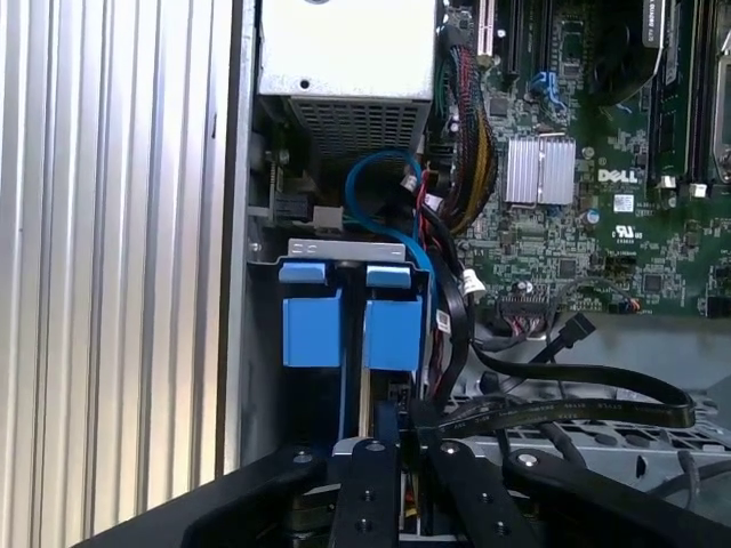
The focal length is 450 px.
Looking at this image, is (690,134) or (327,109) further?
(690,134)

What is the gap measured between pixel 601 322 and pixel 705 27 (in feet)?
0.66

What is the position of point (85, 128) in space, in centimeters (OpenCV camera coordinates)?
(-20.7, -11.1, 32.9)

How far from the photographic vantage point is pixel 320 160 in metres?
0.23

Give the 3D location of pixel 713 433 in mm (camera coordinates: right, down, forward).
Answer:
(195, 87, 251)

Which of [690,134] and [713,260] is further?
[713,260]

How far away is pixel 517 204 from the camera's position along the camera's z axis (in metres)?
0.30

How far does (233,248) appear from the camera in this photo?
0.516ft

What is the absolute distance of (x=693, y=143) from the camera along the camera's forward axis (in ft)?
0.93

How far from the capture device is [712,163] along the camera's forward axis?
29.5cm

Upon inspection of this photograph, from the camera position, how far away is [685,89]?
0.883 feet

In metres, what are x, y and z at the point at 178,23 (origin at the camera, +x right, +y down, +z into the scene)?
(-0.137, -0.187, 0.327)

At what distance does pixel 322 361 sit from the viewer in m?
0.17

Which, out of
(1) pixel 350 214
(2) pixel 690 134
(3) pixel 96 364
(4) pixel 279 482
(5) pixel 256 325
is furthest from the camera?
(3) pixel 96 364

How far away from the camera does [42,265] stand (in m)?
0.33

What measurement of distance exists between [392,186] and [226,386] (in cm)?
13.8

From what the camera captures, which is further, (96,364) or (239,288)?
(96,364)

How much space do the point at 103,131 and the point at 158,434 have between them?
0.23 m

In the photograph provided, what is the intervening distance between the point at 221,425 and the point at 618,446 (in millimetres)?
197

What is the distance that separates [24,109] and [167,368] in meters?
0.22

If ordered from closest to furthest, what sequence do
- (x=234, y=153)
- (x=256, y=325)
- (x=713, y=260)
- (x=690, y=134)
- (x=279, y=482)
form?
(x=279, y=482) → (x=234, y=153) → (x=256, y=325) → (x=690, y=134) → (x=713, y=260)

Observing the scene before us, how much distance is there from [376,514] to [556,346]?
23.0cm

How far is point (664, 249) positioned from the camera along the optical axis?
0.30m
